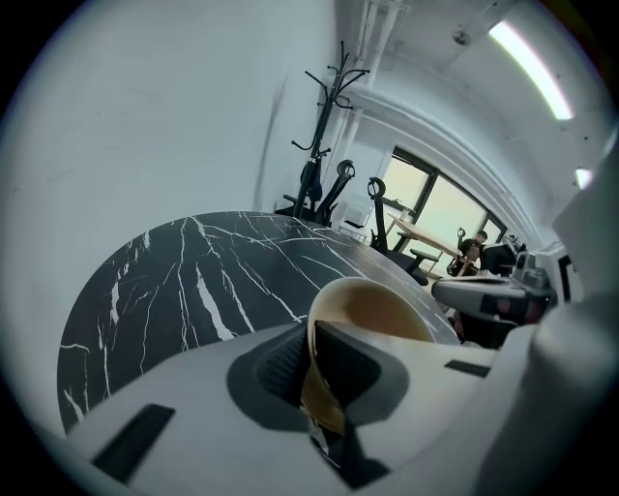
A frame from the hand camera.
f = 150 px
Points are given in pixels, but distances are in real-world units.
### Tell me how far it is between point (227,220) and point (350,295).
about 42 cm

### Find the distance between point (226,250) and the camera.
about 29 cm

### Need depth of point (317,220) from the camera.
about 141 cm

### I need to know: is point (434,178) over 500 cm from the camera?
no

